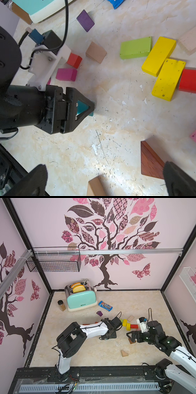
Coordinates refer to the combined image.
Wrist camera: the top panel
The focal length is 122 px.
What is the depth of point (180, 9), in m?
0.224
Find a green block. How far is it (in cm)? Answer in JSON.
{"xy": [135, 47], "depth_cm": 23.6}
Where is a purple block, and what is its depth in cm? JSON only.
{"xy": [85, 20], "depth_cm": 32.4}
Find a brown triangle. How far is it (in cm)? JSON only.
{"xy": [150, 161], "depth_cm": 16.9}
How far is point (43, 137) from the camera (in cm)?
33.1
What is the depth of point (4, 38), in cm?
10.2
